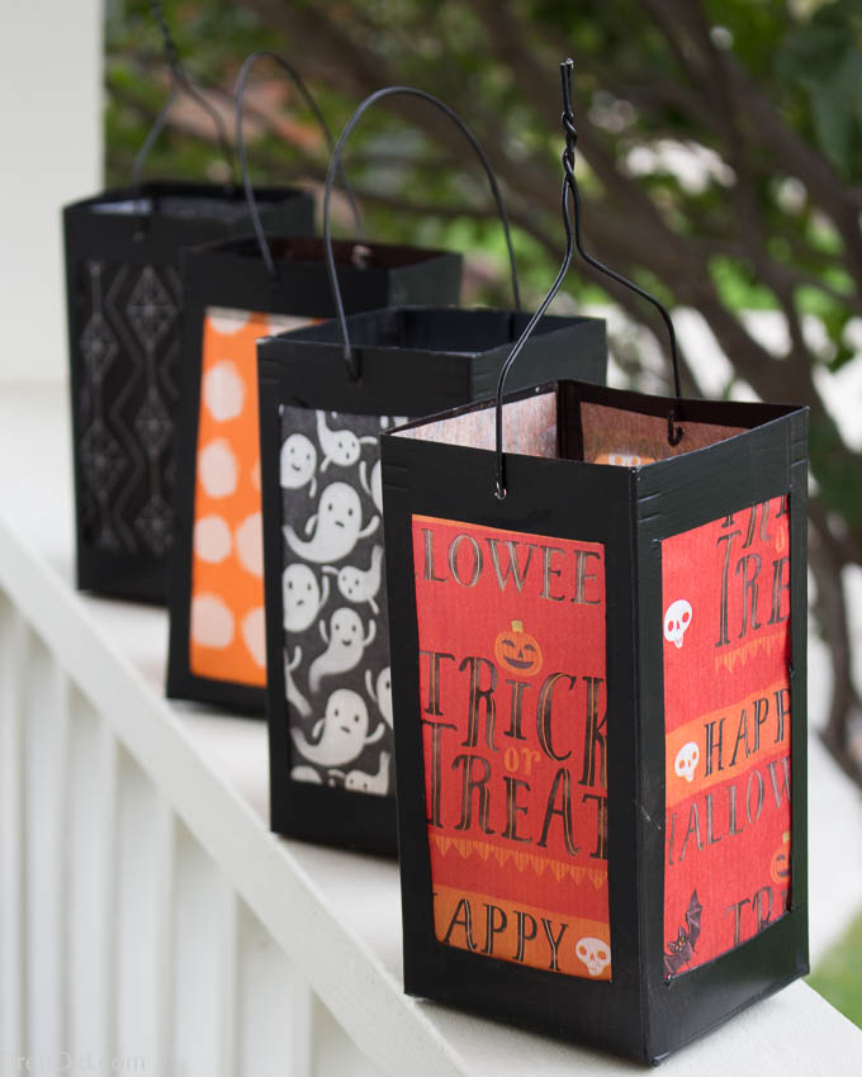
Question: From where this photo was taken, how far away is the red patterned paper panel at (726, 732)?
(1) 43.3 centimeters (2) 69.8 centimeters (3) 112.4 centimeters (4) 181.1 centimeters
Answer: 2

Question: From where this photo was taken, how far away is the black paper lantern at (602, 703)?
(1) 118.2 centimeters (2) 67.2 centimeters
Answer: 2

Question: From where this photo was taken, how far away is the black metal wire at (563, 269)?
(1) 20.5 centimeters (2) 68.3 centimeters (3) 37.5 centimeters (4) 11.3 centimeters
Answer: 2

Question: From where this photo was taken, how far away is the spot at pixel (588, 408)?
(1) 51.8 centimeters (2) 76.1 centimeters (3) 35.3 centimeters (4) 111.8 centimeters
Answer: 2

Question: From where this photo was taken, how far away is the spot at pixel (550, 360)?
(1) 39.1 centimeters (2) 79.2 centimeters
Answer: 2

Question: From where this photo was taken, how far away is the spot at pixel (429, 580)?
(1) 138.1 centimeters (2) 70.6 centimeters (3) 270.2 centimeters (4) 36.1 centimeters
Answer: 2

